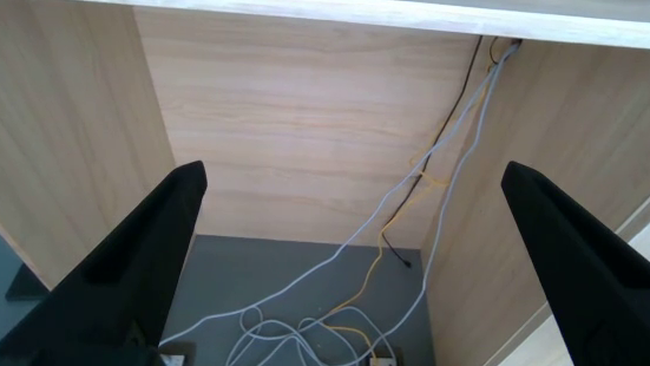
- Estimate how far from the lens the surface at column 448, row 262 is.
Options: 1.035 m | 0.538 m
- 1.035 m
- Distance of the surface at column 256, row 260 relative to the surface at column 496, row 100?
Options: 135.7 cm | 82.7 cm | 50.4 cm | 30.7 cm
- 82.7 cm
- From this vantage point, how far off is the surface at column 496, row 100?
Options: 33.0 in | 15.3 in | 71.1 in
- 33.0 in
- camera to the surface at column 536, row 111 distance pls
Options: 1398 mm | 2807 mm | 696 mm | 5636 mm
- 696 mm
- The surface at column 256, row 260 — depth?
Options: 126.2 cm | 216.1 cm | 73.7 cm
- 126.2 cm
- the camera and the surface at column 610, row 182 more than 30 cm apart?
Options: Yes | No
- Yes
